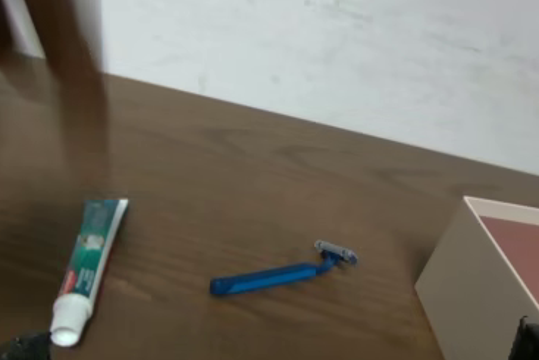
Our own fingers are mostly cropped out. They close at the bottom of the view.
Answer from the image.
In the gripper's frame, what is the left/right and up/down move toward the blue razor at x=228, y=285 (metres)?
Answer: left 0.030, then down 0.136
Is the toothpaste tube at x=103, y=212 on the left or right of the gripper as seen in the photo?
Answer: left
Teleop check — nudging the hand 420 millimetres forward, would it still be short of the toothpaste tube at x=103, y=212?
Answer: no
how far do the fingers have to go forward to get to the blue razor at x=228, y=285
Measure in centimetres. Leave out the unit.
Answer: 19.5
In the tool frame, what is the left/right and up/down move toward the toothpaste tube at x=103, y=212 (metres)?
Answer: left 0.124, then down 0.101
